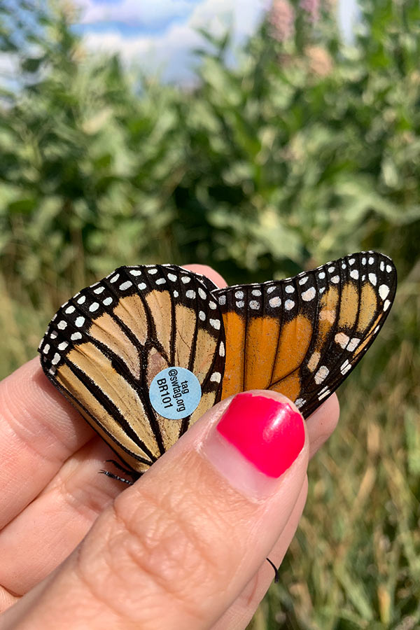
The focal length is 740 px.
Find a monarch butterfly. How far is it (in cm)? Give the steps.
Location: (209, 344)
Edges: (50, 377), (391, 302)
Size in pixels = √((391 - 50)² + (377 - 302)²) = 349 px
True size ≈ 6.1 cm
Depth = focal length × true size / size in pixels = 740 × 6.1 / 349 = 12.9 cm
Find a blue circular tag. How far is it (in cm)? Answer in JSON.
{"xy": [175, 393], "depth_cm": 12.6}
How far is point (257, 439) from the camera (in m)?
0.106
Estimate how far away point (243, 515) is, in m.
0.105
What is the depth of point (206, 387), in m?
0.128
